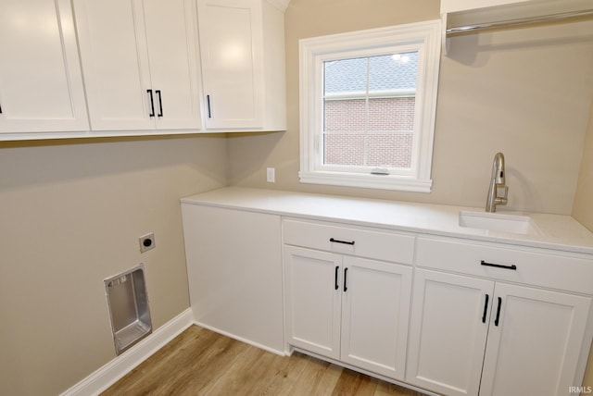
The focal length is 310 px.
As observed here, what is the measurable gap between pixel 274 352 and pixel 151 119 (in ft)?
5.33

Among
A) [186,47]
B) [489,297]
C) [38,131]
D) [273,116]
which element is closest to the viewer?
[38,131]

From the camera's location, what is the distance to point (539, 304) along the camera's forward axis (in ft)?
4.53

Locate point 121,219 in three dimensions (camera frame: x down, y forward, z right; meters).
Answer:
(0.13, 1.85, -1.03)

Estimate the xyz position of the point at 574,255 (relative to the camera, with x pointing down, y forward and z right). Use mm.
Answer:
(237, 1287, 1135)

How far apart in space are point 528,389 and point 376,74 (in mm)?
1886

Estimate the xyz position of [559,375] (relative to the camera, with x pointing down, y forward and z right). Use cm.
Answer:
(79, 141, 117)

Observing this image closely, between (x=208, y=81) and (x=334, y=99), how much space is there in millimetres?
862

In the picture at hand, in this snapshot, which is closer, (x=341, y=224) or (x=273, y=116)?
(x=341, y=224)

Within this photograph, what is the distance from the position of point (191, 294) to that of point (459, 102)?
7.31 ft

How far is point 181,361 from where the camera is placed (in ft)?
6.69

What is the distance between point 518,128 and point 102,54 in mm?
2108

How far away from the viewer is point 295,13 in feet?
7.01

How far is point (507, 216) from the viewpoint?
1.72 m

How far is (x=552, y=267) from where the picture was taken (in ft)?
4.34

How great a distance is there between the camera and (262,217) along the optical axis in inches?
75.1

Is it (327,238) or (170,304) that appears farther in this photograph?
(170,304)

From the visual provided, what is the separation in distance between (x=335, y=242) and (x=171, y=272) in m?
1.23

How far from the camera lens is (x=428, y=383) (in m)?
1.68

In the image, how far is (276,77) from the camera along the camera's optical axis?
2.15 m

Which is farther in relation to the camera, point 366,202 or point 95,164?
point 366,202

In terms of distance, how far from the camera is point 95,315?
1.76 metres

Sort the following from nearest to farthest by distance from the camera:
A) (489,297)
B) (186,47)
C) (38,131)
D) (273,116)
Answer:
1. (38,131)
2. (489,297)
3. (186,47)
4. (273,116)
